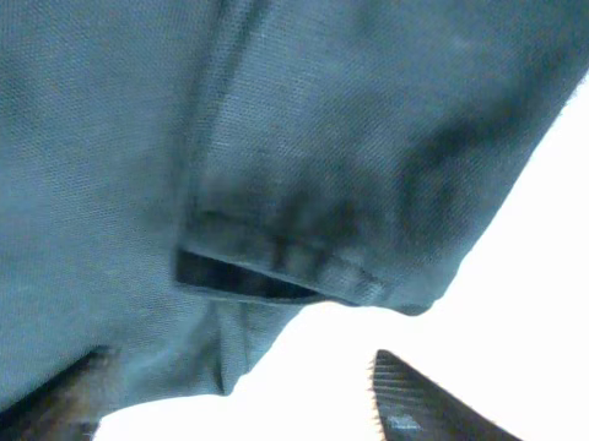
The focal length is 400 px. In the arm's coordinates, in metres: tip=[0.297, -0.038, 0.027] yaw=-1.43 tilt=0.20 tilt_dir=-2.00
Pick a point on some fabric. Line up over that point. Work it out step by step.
Fabric: pixel (157, 170)
Where the gripper would land: (226, 282)
Gap right in the picture ~ -0.016 m
Gap up in the picture ~ 0.035 m
Picture right, in the arm's axes = (cos(yaw), sin(yaw)) = (cos(-1.43), sin(-1.43)) = (0.140, -0.990)
Picture up, in the arm's axes = (-sin(yaw), cos(yaw)) = (0.990, 0.140)
Move = gap right * picture right + gap up * picture up = -0.016 * (0.140, -0.990) + 0.035 * (0.990, 0.140) = (0.032, 0.021) m
Target = tip + move = (0.297, -0.038) + (0.032, 0.021) = (0.329, -0.017) m
Length of the move = sqrt(0.032**2 + 0.021**2) = 0.038 m
Lined up before the move (within 0.02 m)? 0.038 >= 0.02, so no
